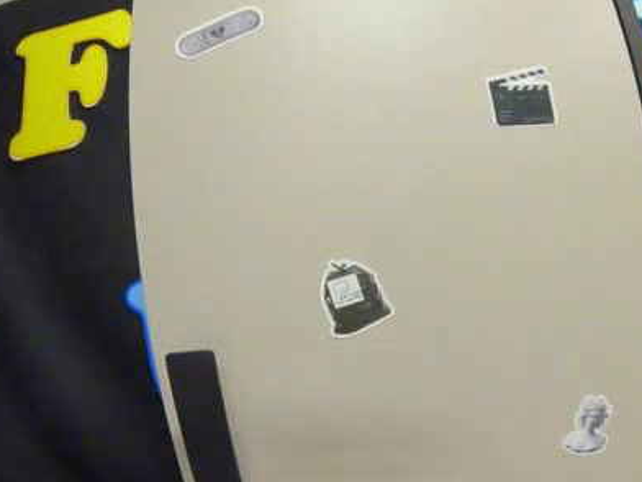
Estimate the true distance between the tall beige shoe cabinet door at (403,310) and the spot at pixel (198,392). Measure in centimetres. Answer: Approximately 14.7 centimetres
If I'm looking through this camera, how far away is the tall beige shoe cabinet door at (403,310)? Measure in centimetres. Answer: Approximately 33.5 centimetres
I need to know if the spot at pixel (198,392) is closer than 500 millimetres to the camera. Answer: Yes
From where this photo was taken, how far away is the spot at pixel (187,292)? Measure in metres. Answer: Approximately 0.340 metres
